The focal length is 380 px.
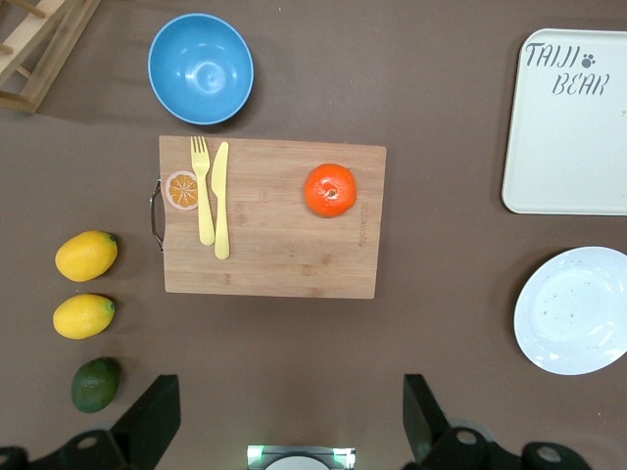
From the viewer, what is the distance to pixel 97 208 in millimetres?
572

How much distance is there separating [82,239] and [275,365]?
35.5 centimetres

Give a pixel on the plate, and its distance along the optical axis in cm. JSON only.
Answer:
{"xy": [572, 309], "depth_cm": 63.4}

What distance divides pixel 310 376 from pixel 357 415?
11.5cm

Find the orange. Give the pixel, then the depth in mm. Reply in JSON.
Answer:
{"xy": [329, 191], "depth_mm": 511}

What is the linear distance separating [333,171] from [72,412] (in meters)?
0.601

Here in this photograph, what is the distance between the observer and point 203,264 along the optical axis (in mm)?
585

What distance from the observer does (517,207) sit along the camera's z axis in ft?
1.946

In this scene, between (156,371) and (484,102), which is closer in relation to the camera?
(484,102)

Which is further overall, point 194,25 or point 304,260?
point 304,260

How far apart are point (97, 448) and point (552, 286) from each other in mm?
686

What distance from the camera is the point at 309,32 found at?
1.747 ft

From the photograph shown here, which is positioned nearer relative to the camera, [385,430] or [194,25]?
[194,25]

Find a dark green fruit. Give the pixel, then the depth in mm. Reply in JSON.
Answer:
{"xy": [94, 385], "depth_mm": 579}

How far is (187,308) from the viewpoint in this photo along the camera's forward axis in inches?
24.09

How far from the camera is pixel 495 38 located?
1.787 ft

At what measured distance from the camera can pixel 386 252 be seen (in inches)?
23.83

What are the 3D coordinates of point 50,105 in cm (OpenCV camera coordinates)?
(-38.1, -19.2, 53.8)

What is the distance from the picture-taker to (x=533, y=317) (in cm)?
62.7

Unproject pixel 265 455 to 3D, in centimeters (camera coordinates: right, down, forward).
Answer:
(-9.1, 38.7, 67.2)
